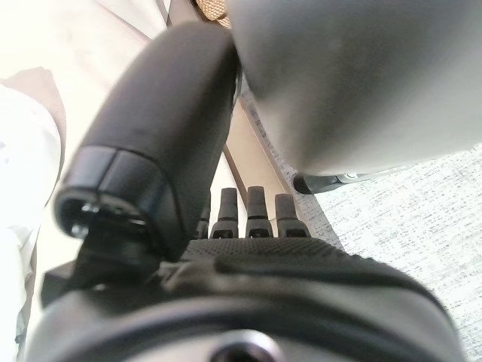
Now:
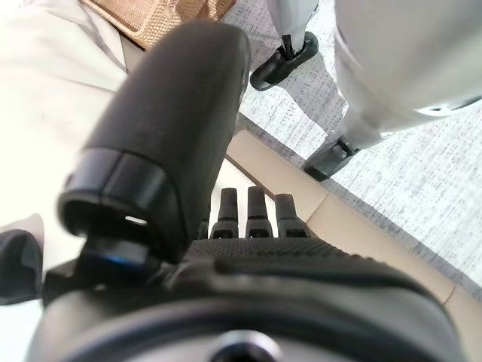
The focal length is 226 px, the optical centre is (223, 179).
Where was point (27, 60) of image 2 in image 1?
out of view
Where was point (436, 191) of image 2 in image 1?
[400, 249]
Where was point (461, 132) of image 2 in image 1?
[453, 207]
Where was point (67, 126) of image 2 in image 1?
[80, 43]
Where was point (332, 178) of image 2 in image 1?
[315, 196]
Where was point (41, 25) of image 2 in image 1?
out of view
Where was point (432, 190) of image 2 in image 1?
[398, 246]
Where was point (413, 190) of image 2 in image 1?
[380, 239]
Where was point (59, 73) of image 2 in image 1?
out of view
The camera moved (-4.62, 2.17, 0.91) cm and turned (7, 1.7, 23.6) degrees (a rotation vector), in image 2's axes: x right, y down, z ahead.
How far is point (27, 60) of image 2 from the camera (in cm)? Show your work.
In image 1: out of view, so can't triangulate
Estimated depth ≈ 39.8 cm
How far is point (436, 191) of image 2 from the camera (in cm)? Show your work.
In image 1: (400, 249)
Lens distortion: small
With the camera's turn undone = (400, 249) rotated by (-7, -1.7, -23.6) degrees = (412, 200)
Shift in x = 412 - 436 = -24 px
Pixels from centre = 412 - 223 = 189 px
Depth = (focal length · move right - pixels from centre · move ahead) / shift = (226 · (-4.62) - 189 · 0.91) / (-24) = (-1044.12 - 171.99) / (-24) = -1216.11 / (-24) = 50.7 cm
